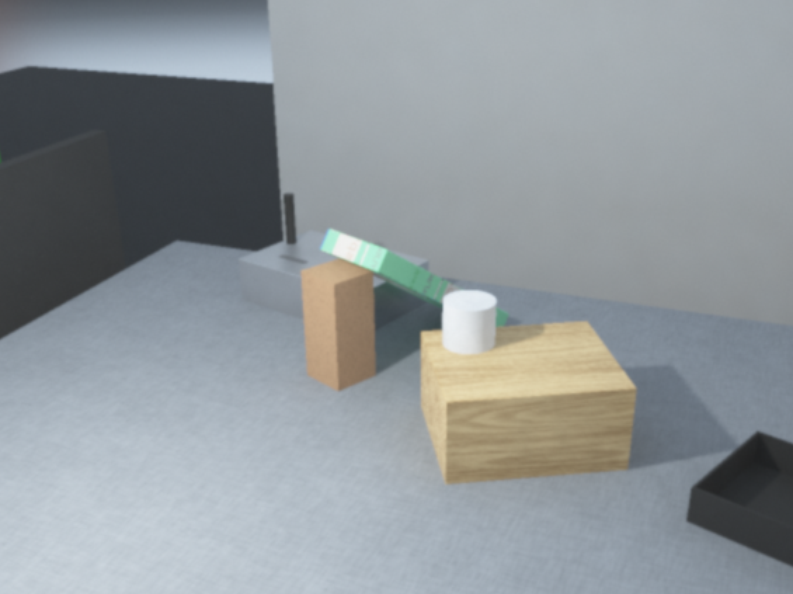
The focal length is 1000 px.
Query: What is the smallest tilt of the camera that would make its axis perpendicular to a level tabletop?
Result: 67 degrees
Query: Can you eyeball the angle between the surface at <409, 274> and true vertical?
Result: 0 degrees
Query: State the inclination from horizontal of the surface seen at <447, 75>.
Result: 90 degrees
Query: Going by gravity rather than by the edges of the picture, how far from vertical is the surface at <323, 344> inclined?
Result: 0 degrees
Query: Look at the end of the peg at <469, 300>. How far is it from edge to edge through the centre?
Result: 2 in
